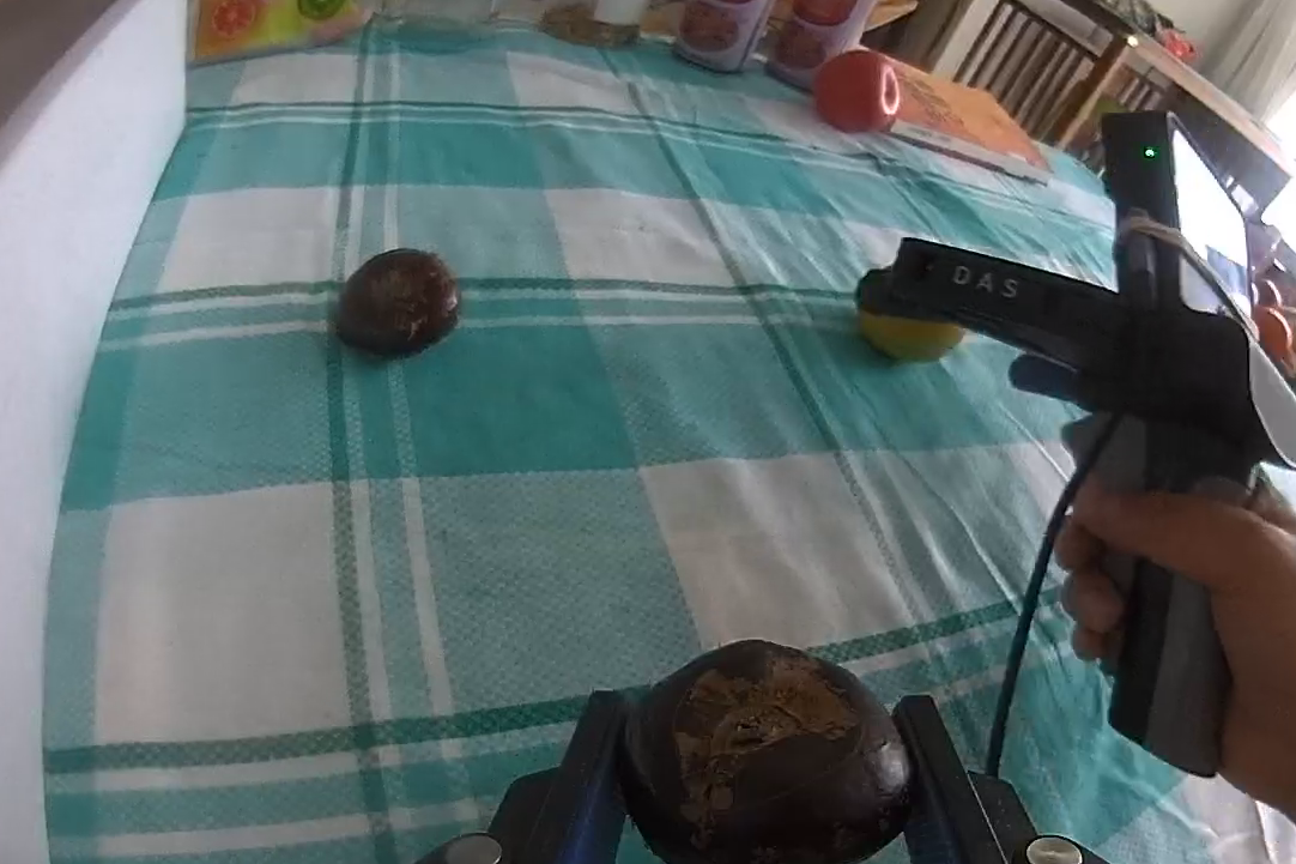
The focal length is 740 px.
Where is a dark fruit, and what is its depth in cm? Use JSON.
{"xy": [763, 765], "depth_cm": 9.3}
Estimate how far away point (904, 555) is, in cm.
26.6
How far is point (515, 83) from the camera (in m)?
0.38
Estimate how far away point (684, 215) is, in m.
0.35
